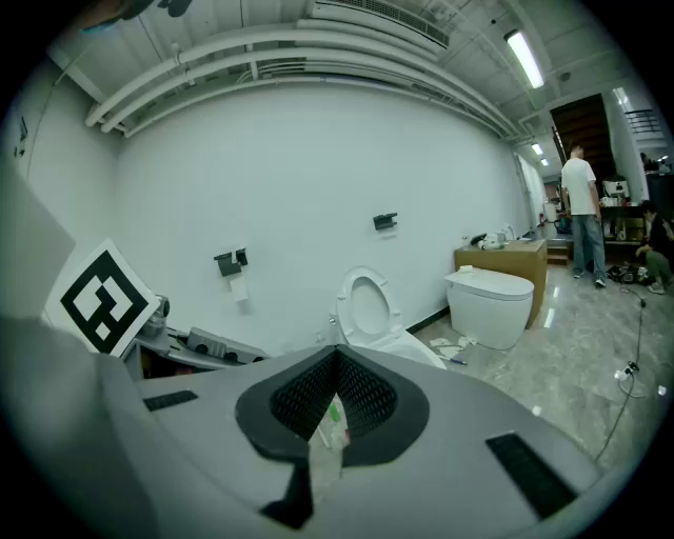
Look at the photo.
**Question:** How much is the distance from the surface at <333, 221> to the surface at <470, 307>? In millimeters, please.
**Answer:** The distance from the surface at <333, 221> to the surface at <470, 307> is 1228 millimeters.

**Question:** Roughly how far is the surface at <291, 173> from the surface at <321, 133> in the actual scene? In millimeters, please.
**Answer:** Going straight from the surface at <291, 173> to the surface at <321, 133> covers 441 millimeters.

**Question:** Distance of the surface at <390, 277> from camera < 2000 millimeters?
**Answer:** Yes.

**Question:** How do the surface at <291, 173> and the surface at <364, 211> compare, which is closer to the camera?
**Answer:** Looking at the surface at <291, 173> and the surface at <364, 211>, the camera sits closer to the surface at <291, 173>.

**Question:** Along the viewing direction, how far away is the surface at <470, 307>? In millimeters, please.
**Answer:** The surface at <470, 307> has a depth from the camera of 981 millimeters.

